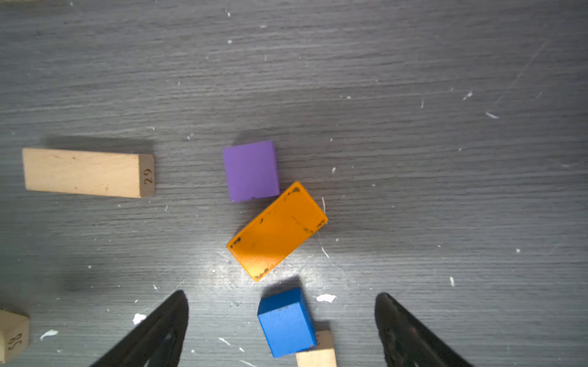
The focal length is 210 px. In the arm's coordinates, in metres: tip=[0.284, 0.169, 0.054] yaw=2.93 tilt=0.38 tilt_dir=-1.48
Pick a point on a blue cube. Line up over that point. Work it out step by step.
Blue cube: pixel (282, 311)
Spot straight below the gripper: (287, 257)
Offset right in the image ~ -0.002 m
Offset up in the image ~ -0.026 m
Image right, in the arm's axes = (cos(yaw), sin(yaw)) = (cos(2.93), sin(2.93)) = (-0.978, 0.210)
Image up, in the arm's axes = (-sin(yaw), cos(yaw)) = (-0.210, -0.978)
Move = offset right * image right + offset up * image up = -0.002 * (-0.978, 0.210) + (-0.026) * (-0.210, -0.978) = (0.007, 0.025) m
New position = tip + move = (0.284, 0.169) + (0.007, 0.025) = (0.291, 0.194) m
Length of the move = sqrt(0.007**2 + 0.025**2) = 0.026 m
Lined up before the move (within 0.02 m)? 0.026 >= 0.02, so no
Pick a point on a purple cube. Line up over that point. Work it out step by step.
Purple cube: pixel (250, 159)
Spot straight below the gripper: (287, 257)
Offset right in the image ~ -0.020 m
Offset up in the image ~ 0.061 m
Image right, in the arm's axes = (cos(yaw), sin(yaw)) = (cos(2.93), sin(2.93)) = (-0.978, 0.210)
Image up, in the arm's axes = (-sin(yaw), cos(yaw)) = (-0.210, -0.978)
Move = offset right * image right + offset up * image up = -0.020 * (-0.978, 0.210) + 0.061 * (-0.210, -0.978) = (0.007, -0.064) m
New position = tip + move = (0.284, 0.169) + (0.007, -0.064) = (0.291, 0.105) m
Length of the move = sqrt(0.007**2 + (-0.064)**2) = 0.064 m
Lined up before the move (within 0.02 m)? 0.064 >= 0.02, so no
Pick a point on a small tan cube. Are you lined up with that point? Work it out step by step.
Small tan cube: pixel (323, 353)
Spot straight below the gripper: (287, 257)
Offset right in the image ~ 0.025 m
Offset up in the image ~ -0.053 m
Image right, in the arm's axes = (cos(yaw), sin(yaw)) = (cos(2.93), sin(2.93)) = (-0.978, 0.210)
Image up, in the arm's axes = (-sin(yaw), cos(yaw)) = (-0.210, -0.978)
Move = offset right * image right + offset up * image up = 0.025 * (-0.978, 0.210) + (-0.053) * (-0.210, -0.978) = (-0.013, 0.057) m
New position = tip + move = (0.284, 0.169) + (-0.013, 0.057) = (0.271, 0.226) m
Length of the move = sqrt((-0.013)**2 + 0.057**2) = 0.058 m
Lined up (within 0.02 m)? 0.058 >= 0.02, so no
